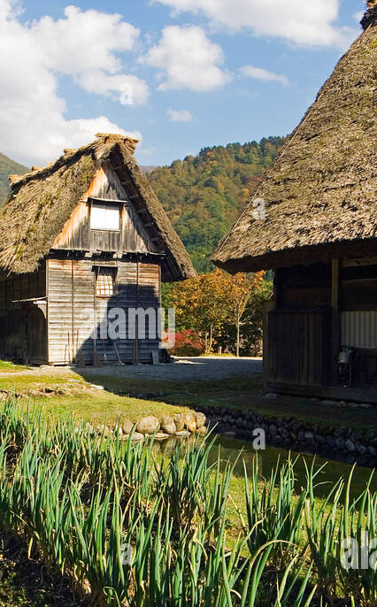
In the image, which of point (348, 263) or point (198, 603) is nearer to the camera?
point (198, 603)

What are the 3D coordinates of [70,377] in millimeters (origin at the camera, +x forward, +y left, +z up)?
(14819, 2561, -1605)

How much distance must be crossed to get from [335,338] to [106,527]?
7.92m

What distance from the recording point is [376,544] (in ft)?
11.0

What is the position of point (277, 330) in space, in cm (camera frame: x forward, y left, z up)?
(1178, -147, -47)

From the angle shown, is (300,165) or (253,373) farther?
(253,373)

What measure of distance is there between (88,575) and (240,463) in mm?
4174

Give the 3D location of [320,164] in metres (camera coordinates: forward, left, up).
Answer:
(11.36, -2.04, 2.15)

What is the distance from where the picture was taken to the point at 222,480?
4697mm

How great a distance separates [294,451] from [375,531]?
5055mm

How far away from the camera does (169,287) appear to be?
32904 millimetres

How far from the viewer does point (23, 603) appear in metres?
3.73

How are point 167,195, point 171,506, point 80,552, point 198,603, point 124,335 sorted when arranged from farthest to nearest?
point 167,195, point 124,335, point 171,506, point 80,552, point 198,603

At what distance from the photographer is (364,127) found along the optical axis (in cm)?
1138

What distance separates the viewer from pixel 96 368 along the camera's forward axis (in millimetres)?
17611

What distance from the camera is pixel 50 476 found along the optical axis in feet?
13.0

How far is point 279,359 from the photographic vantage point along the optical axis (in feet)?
38.4

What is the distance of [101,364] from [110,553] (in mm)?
15272

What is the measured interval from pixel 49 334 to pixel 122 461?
13.0m

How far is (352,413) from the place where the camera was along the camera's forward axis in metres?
9.63

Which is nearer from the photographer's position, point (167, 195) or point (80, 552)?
point (80, 552)

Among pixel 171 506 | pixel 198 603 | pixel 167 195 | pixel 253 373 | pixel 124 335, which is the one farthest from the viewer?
pixel 167 195

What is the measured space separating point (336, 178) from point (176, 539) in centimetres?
744
